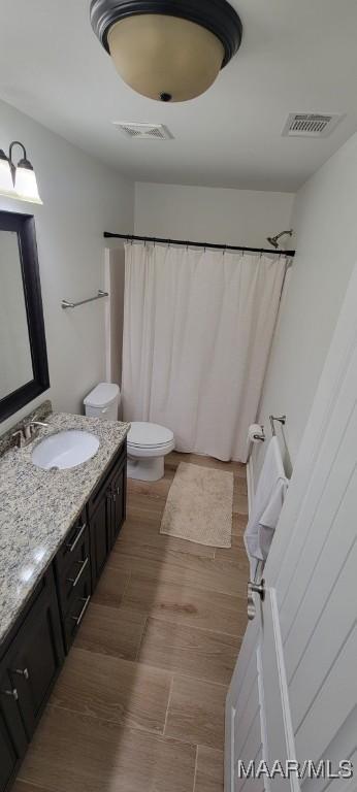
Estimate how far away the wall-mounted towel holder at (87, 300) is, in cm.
212.9
